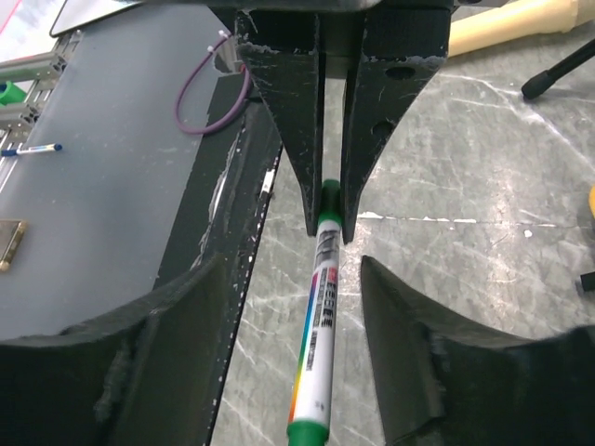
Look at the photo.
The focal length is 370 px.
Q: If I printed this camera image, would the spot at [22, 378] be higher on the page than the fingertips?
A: no
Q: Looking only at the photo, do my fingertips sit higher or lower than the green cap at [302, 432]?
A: higher
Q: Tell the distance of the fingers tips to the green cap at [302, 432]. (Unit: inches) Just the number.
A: 2.8
